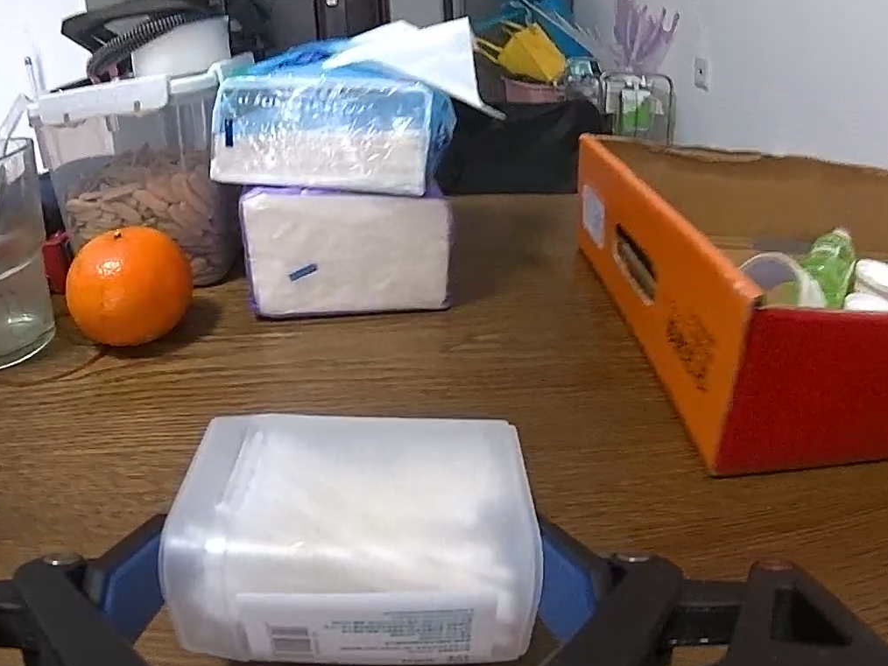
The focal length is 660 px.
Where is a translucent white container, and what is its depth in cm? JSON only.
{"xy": [386, 541], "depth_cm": 12.3}
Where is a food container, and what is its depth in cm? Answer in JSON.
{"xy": [123, 146], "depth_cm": 32.7}
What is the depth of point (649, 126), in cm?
170.0
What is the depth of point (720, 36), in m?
1.388
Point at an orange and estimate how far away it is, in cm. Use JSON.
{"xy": [128, 281], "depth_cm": 29.6}
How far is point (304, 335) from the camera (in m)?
0.319
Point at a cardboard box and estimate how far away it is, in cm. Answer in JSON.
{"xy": [771, 387], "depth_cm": 18.6}
